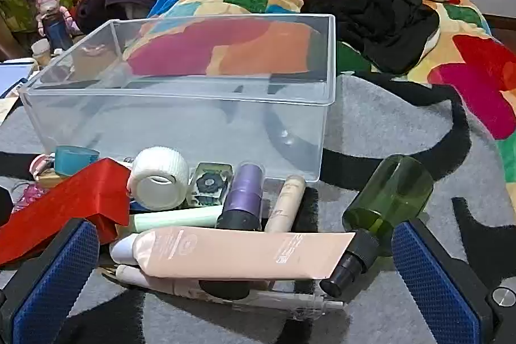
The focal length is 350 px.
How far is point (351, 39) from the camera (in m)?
0.626
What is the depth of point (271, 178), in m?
0.254
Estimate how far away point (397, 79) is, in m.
0.326
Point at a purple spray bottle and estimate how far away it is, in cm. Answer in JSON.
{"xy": [245, 194], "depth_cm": 19.9}
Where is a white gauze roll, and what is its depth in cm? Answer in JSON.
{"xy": [160, 177], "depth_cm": 21.3}
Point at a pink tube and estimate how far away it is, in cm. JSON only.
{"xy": [245, 250], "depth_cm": 14.2}
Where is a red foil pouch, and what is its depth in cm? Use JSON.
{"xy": [63, 208], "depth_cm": 19.5}
